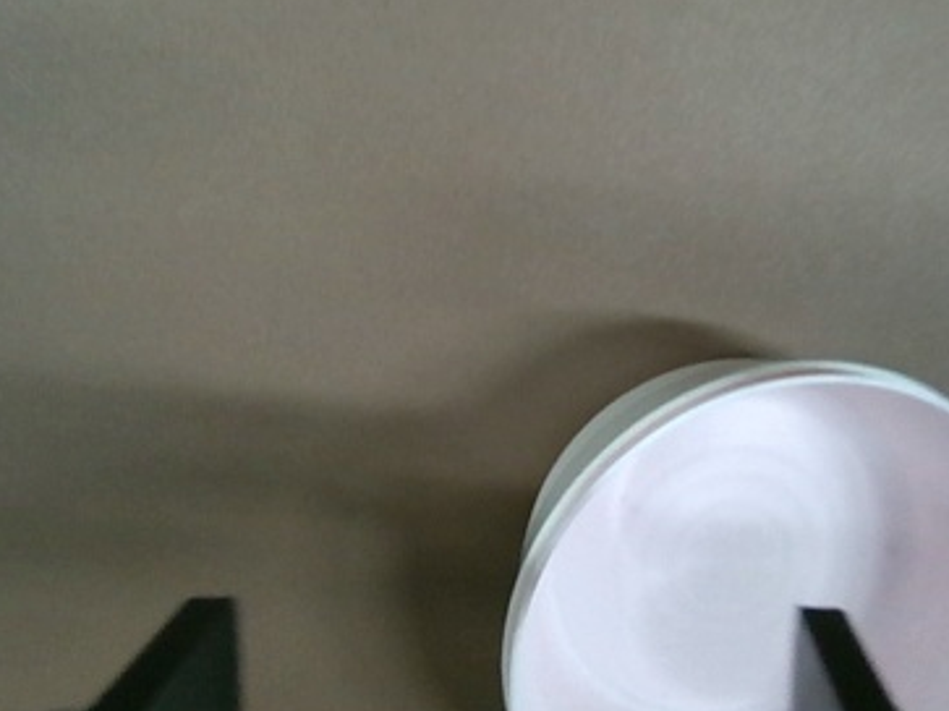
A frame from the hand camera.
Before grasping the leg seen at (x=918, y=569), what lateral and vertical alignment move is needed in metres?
This photo doesn't show any leg.
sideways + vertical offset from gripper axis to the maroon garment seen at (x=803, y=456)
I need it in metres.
I don't see any maroon garment in this image.
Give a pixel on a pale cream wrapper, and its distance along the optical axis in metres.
I don't see the pale cream wrapper anywhere in the frame.
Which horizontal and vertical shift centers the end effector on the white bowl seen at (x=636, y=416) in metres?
That's 0.022 meters to the right and 0.030 meters up.
